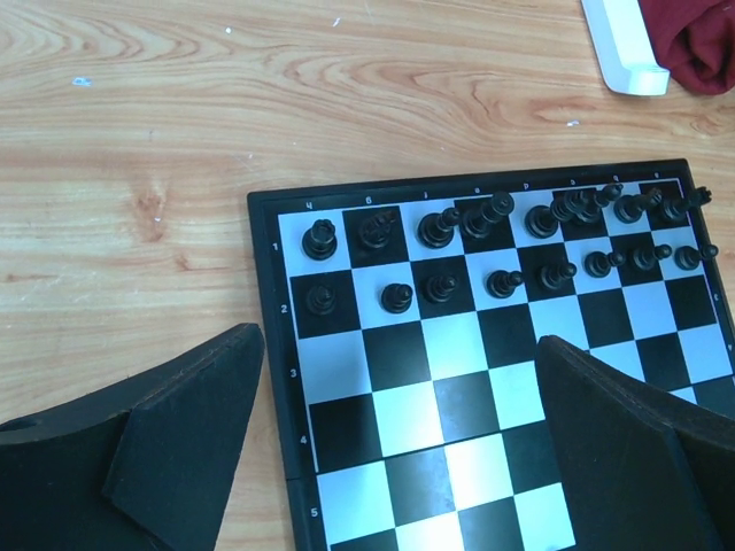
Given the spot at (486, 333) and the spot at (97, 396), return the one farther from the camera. The spot at (486, 333).
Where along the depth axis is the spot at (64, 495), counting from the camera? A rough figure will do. 66 mm.
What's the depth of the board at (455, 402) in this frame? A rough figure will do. 250 mm.
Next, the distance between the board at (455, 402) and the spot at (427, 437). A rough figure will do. 23 mm.
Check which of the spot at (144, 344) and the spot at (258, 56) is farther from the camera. The spot at (258, 56).
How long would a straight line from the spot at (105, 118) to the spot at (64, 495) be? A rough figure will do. 248 mm.
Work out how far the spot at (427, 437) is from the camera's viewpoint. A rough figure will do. 244 mm.
